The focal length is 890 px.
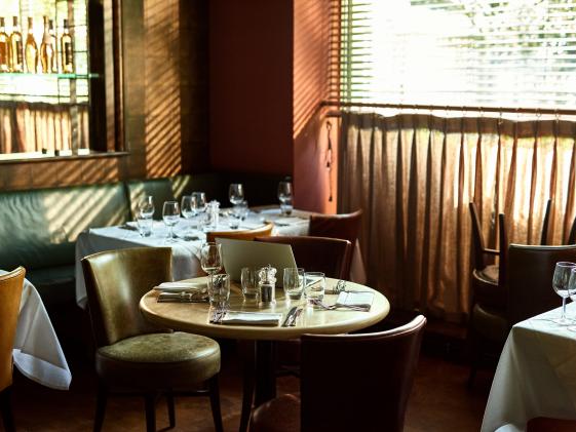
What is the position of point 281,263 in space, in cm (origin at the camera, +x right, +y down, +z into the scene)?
(-2, 18, 346)

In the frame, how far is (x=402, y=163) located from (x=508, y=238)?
0.85 metres

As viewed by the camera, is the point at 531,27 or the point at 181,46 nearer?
the point at 531,27

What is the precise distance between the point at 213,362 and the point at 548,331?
4.68 feet

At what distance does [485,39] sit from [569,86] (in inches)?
23.9

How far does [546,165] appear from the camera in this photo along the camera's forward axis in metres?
5.08

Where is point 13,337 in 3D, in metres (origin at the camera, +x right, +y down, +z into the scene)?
(-1.10, 0.49, 3.57)

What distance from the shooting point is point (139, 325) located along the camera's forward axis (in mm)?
3928

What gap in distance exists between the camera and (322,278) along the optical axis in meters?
3.52

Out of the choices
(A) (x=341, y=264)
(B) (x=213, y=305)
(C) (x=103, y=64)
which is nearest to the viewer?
(B) (x=213, y=305)

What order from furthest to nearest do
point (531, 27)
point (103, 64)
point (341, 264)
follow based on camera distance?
1. point (103, 64)
2. point (531, 27)
3. point (341, 264)

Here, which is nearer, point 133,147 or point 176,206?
point 176,206

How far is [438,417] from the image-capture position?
169 inches

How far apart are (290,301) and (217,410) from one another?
2.63ft

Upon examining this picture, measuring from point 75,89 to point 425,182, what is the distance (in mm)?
2462

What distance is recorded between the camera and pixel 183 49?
650 cm

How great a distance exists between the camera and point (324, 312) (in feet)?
10.6

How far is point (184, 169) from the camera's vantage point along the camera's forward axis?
263 inches

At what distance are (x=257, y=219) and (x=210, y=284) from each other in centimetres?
224

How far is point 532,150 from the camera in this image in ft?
16.8

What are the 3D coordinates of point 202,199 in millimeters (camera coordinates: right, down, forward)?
(-501, -97, 5212)

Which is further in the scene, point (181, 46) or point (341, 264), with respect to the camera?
point (181, 46)

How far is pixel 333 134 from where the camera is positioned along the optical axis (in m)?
6.30
